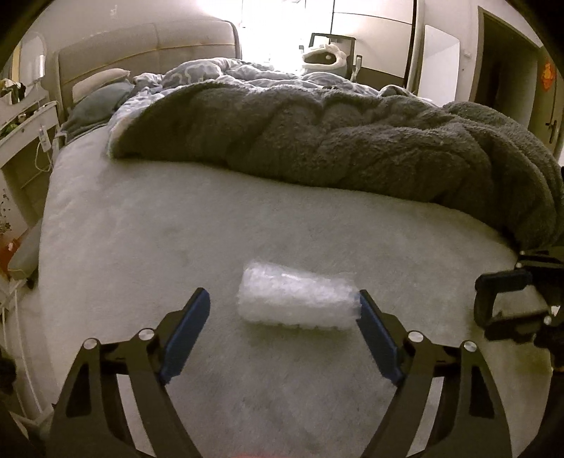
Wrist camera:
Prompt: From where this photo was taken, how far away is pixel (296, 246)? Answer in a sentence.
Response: The estimated depth of pixel (296, 246) from the camera is 16.4 centimeters.

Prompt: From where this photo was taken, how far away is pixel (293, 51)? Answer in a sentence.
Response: The estimated depth of pixel (293, 51) from the camera is 148.0 centimeters.

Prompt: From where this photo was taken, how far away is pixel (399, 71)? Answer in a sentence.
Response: The estimated depth of pixel (399, 71) from the camera is 123.1 centimeters.

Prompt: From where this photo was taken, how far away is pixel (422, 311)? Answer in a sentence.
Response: The estimated depth of pixel (422, 311) from the camera is 12.2 centimeters.

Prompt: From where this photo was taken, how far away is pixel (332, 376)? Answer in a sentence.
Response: The estimated depth of pixel (332, 376) from the camera is 9.6 centimeters.

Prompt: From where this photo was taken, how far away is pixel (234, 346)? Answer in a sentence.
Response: The estimated depth of pixel (234, 346) from the camera is 10.8 centimeters.

